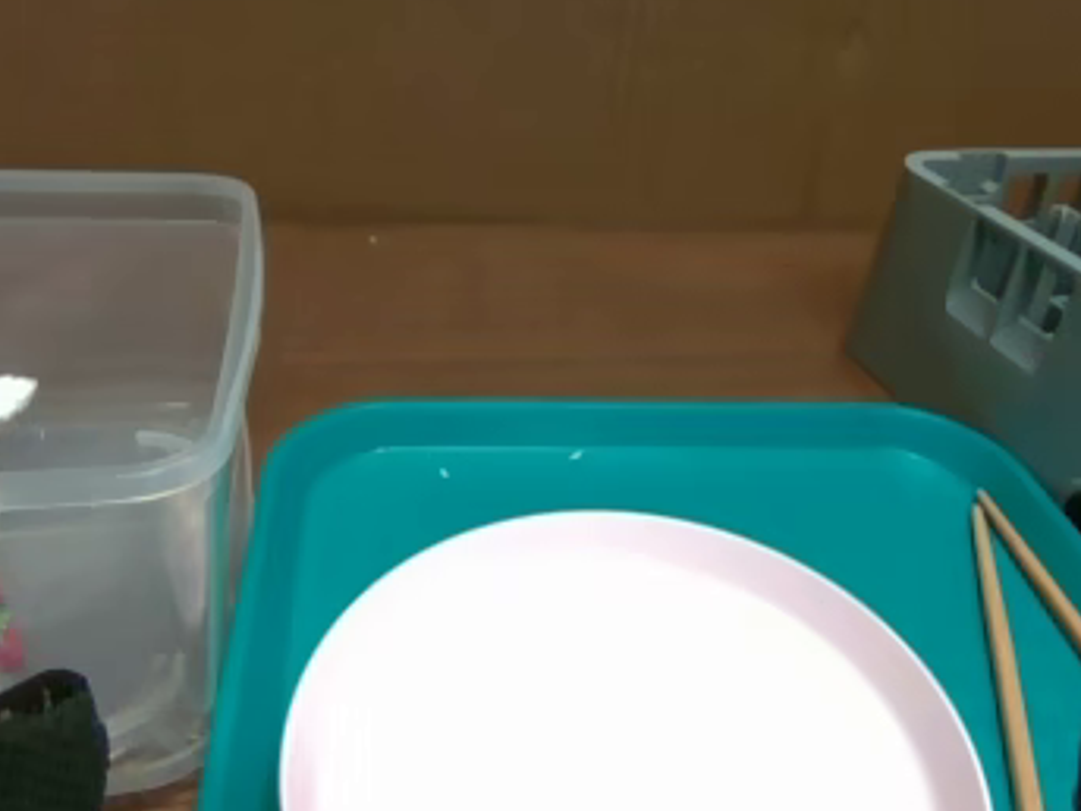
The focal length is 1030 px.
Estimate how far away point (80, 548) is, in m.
0.223
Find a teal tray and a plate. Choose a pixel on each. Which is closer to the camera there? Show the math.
Teal tray: at (840, 479), depth ≈ 42.2 cm
Plate: at (626, 737), depth ≈ 29.2 cm
Compare the depths: 29.2 < 42.2
Closer: plate
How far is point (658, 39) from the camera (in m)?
0.582
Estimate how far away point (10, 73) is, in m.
0.524
